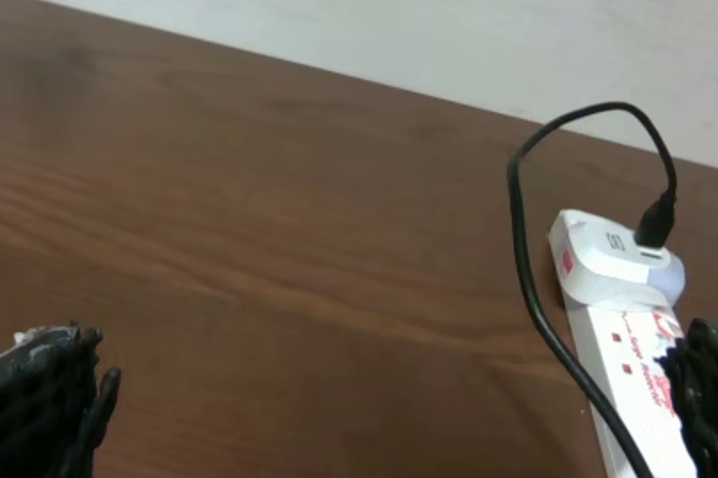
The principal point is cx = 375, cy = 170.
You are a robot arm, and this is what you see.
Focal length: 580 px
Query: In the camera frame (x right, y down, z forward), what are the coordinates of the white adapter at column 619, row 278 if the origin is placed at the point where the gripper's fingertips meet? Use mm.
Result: (138, 26, 231)
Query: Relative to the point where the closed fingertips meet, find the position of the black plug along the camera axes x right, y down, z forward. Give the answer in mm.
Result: (164, -7, 238)
